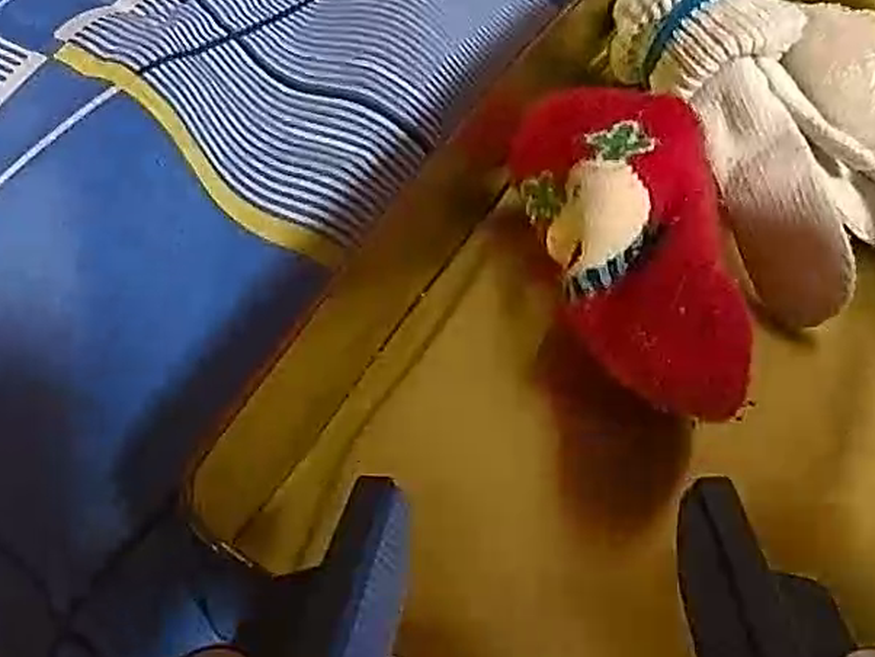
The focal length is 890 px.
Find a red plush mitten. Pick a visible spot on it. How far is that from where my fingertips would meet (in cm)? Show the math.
Where the fingertips would meet: at (538, 494), depth: about 13.1 cm
Red plush mitten: at (614, 175), depth: about 20.8 cm
Ahead = object depth - fingertip depth = 20.8 - 13.1 = 7.7 cm
Right of the fingertips: about 1.8 cm
Down from the fingertips: about -5.5 cm
Distance = sqrt(ahead^2 + right^2 + down^2) = sqrt(7.7^2 + 1.8^2 + (-5.5)^2) = 9.6 cm
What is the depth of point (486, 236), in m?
0.231
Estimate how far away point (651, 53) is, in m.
0.258
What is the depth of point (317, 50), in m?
0.269
